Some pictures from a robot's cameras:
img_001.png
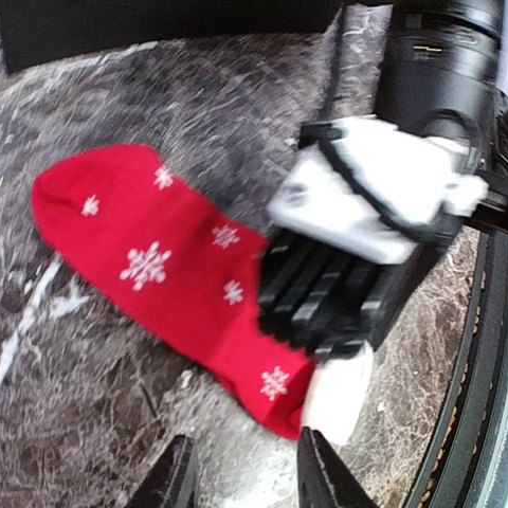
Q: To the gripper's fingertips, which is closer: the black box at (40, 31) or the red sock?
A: the red sock
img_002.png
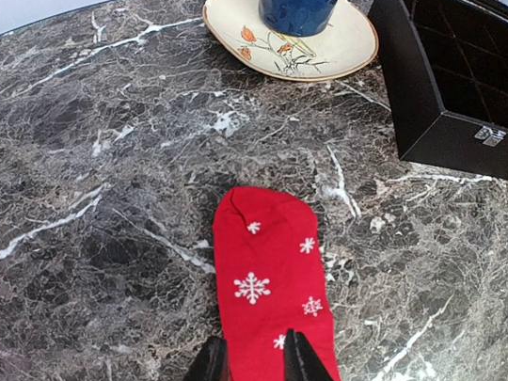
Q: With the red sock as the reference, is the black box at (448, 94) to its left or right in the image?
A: right
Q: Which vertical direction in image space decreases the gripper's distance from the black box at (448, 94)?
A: up
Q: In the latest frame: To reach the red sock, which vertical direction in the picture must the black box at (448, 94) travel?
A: down
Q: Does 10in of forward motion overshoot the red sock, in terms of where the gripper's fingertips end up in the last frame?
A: yes
